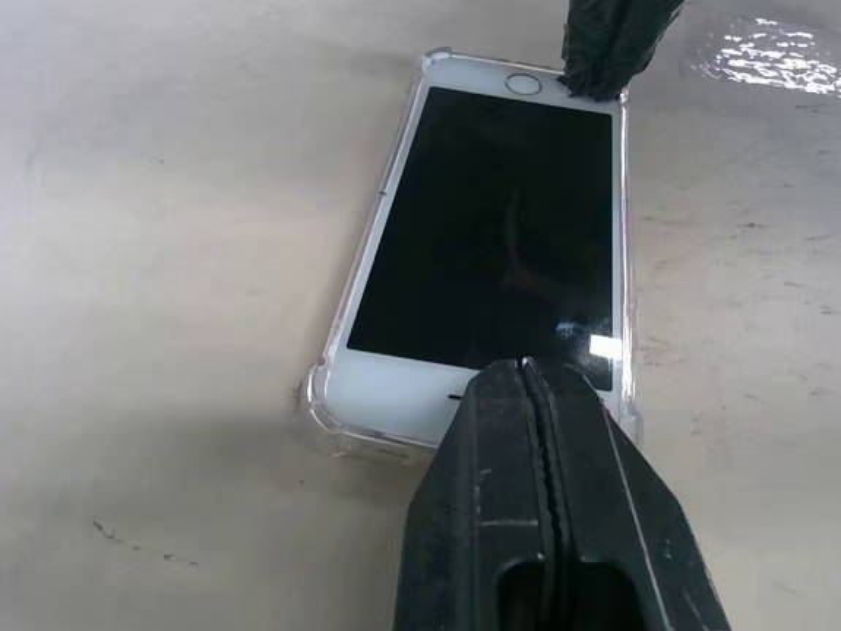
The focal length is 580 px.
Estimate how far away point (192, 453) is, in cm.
10.4
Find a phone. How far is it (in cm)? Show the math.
Position in the image: (492, 256)
Edge pixels: (359, 254), (625, 254)
Apparent size = 625 - 359 = 266 px
Actual size ≈ 5.8 cm
Distance from the camera = focal length × actual size / apparent size = 580 × 5.8 / 266 = 12.6 cm
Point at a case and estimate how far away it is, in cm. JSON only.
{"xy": [337, 438], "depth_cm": 10.3}
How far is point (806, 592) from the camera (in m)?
0.097
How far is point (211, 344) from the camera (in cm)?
11.6
